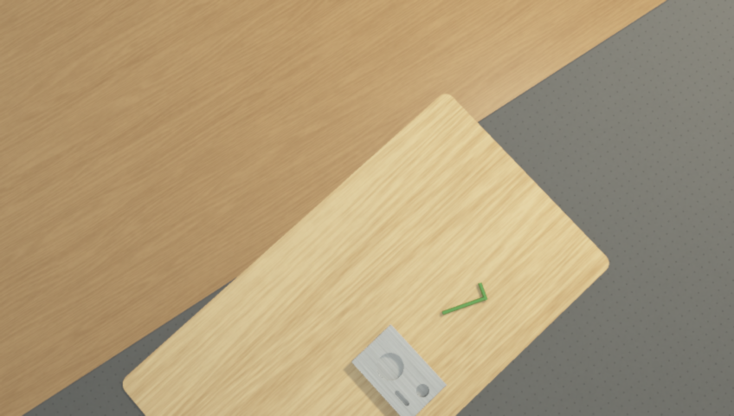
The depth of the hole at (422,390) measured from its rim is 1 cm.
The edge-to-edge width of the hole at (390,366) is 3 cm.
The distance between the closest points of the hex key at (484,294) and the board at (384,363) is 5 cm.
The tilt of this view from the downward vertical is 8°.
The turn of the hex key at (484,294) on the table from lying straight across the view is 19°.
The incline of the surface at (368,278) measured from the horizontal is 0°.
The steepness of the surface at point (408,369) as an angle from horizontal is 0°.
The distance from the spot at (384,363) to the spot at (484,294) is 13 cm.
